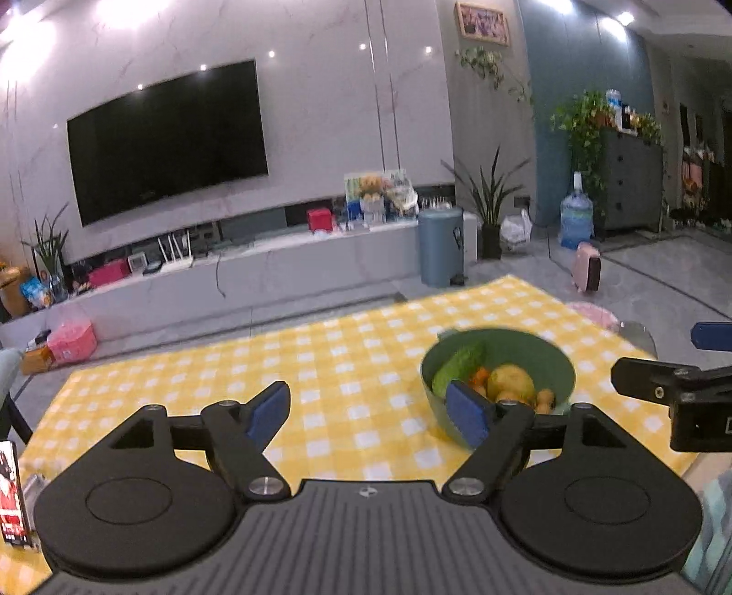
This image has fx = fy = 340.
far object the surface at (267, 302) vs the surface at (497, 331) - the surface at (267, 302)
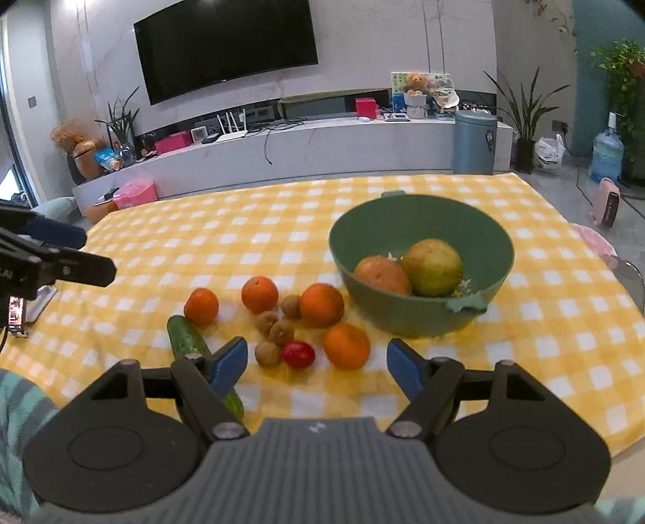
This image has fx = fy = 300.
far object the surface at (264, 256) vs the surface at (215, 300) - the surface at (264, 256)
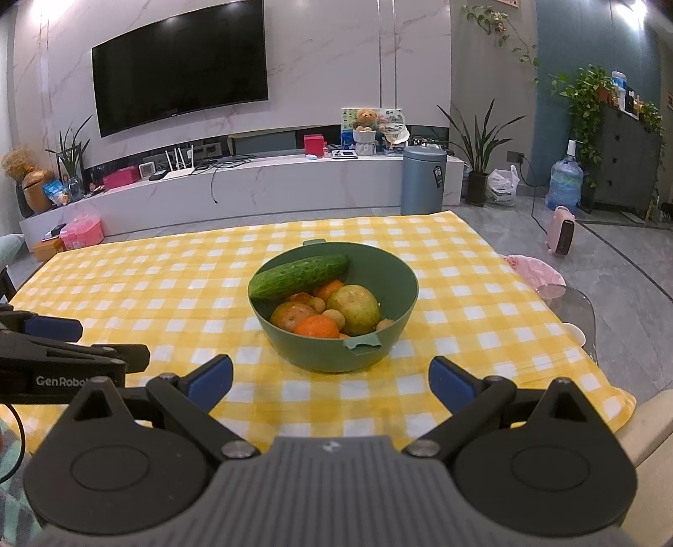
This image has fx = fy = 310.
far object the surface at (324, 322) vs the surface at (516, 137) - the surface at (516, 137)
